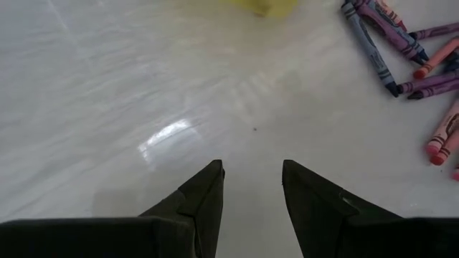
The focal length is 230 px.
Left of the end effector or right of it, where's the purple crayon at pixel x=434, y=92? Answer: From what I can see, right.
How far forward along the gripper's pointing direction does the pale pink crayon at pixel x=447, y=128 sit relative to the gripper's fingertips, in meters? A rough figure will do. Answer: Approx. 0.09 m.
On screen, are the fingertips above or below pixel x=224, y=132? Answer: The fingertips appear below pixel x=224, y=132 in the photo.
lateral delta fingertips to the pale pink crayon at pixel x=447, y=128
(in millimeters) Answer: I'd say 179 mm right.
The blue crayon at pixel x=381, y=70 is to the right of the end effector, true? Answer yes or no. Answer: yes
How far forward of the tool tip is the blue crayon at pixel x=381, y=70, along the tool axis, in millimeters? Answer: Something like 110 mm.
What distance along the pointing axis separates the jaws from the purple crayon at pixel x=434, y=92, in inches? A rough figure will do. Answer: Roughly 4 in.
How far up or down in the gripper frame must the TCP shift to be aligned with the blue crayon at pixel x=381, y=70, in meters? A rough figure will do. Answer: Move 0.04 m up.
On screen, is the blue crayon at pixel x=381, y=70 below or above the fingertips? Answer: The blue crayon at pixel x=381, y=70 appears above the fingertips in the picture.
